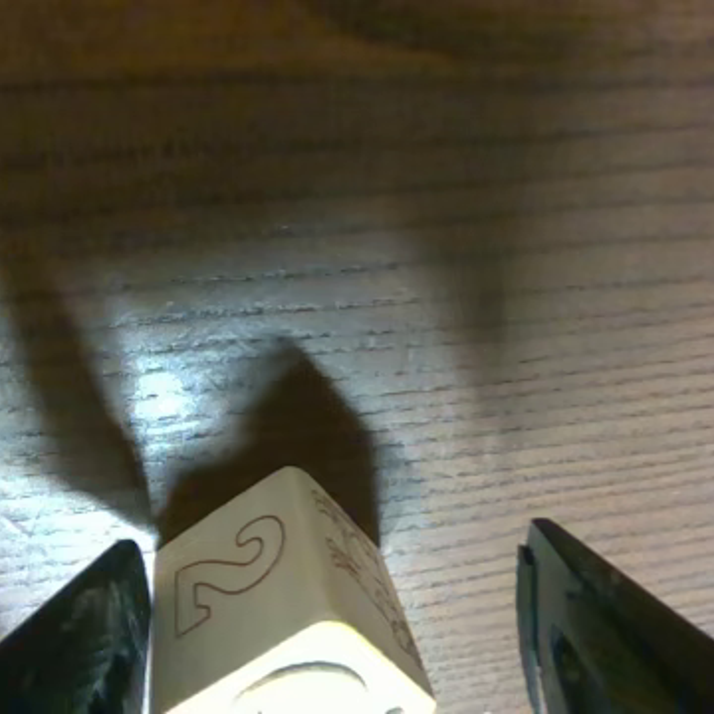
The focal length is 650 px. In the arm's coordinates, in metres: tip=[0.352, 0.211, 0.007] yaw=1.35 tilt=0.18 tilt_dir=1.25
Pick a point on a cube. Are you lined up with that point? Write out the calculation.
Cube: pixel (282, 637)
Going straight down, the gripper lands at: (317, 590)
Gap right in the picture ≈ -0.007 m
Gap up in the picture ≈ 0.007 m (measured in the arm's xy plane; from this camera angle, the point appears below the landing spot)
Picture right, in the arm's axes = (cos(yaw), sin(yaw)) = (cos(1.35), sin(1.35)) = (0.219, 0.976)
Picture up, in the arm's axes = (-sin(yaw), cos(yaw)) = (-0.976, 0.219)
Move = gap right × picture right + gap up × picture up = -0.007 × (0.219, 0.976) + 0.007 × (-0.976, 0.219) = (-0.008, -0.005) m
Goal = tip + move = (0.352, 0.211) + (-0.008, -0.005) = (0.344, 0.206) m
Length of the move = √((-0.008)² + (-0.005)²) = 0.009 m
Lined up (within 0.02 m)? 0.009 < 0.02, so yes
